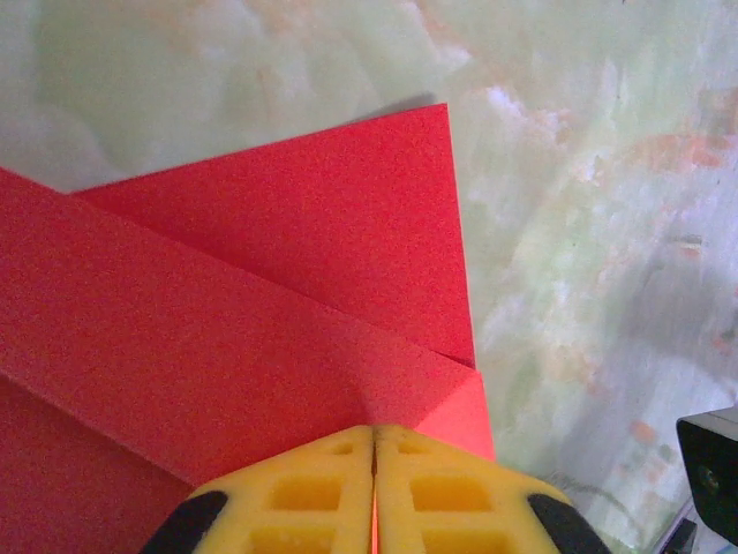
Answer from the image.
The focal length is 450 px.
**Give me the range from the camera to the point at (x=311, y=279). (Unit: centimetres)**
7.7 centimeters

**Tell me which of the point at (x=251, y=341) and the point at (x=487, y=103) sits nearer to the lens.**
The point at (x=251, y=341)

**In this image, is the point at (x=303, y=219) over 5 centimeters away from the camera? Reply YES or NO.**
YES

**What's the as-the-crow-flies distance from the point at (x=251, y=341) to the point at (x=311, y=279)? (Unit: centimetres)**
1.5 centimeters

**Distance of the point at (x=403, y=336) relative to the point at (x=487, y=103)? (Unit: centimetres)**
5.6 centimeters

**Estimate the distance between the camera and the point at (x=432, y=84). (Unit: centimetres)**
8.9 centimeters

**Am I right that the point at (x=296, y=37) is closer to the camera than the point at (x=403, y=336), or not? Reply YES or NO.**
YES

